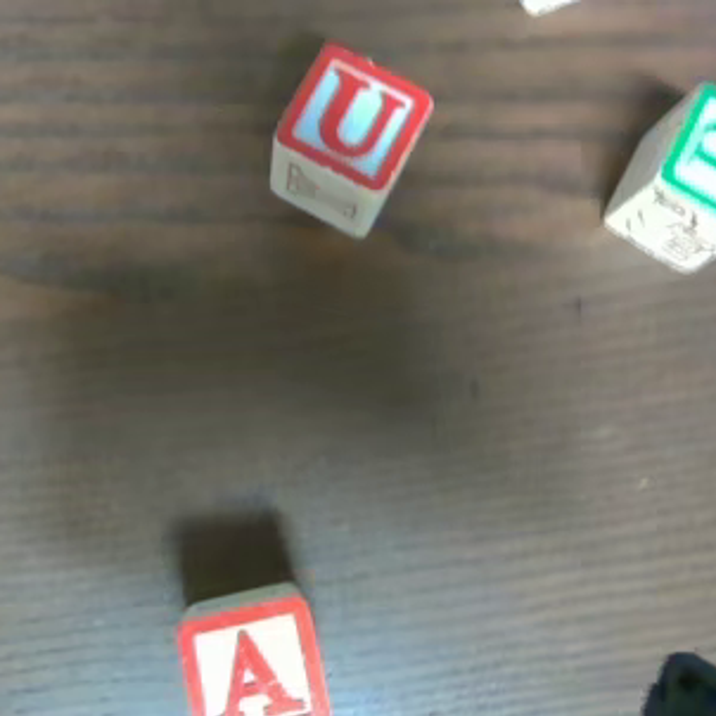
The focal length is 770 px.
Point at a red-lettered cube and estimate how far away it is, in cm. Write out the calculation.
Location: (254, 665)
Edges: (186, 684), (318, 653)
Apparent span = √((318 − 186)² + (684 − 653)²) = 136 px
Physical span ≈ 3.0 cm
Depth = focal length × physical span / apparent span = 770 × 3.0 / 136 = 17.0 cm
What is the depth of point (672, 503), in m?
0.21
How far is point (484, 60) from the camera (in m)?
0.22
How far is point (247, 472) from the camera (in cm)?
20.4
